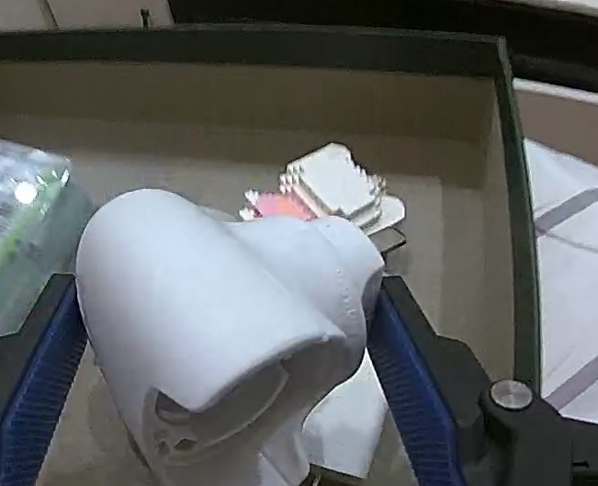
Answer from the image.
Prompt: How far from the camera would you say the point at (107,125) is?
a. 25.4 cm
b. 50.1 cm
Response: a. 25.4 cm

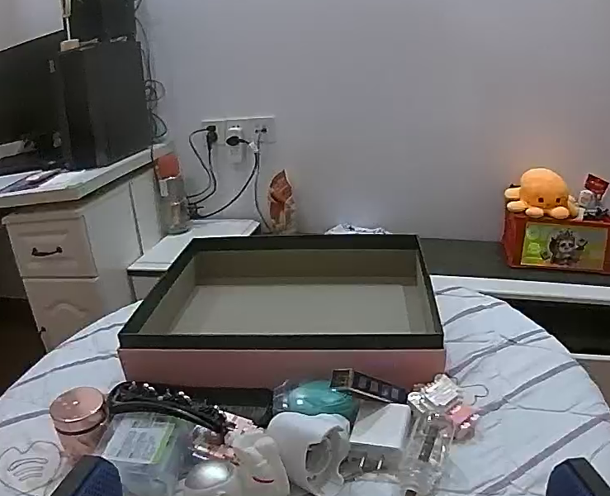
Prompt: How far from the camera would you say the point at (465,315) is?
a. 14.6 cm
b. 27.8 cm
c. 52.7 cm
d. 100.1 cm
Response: c. 52.7 cm

